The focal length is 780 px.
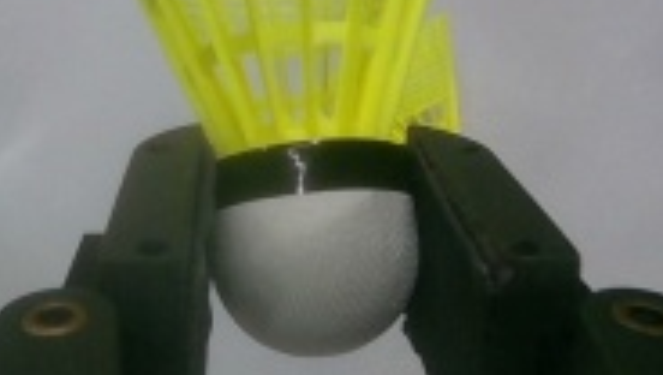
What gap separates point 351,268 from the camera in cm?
8.3

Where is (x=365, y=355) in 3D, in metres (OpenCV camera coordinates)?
(0.013, 0.069, 0.334)

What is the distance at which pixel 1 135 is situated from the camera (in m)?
0.324

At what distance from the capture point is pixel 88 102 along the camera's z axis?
341mm

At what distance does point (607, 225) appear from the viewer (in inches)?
15.51

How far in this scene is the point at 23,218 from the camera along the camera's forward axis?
313 mm

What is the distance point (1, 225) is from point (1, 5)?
0.109 metres

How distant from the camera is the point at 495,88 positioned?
0.408 metres

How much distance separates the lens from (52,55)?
34.4 cm

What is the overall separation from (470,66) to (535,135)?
0.047 m

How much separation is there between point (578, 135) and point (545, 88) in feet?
0.094

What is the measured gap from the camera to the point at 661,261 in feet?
1.295

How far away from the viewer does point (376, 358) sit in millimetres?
335

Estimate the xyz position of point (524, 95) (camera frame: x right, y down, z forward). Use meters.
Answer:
(0.096, -0.047, 0.411)

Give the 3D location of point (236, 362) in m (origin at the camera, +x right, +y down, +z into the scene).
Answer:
(-0.039, 0.070, 0.317)
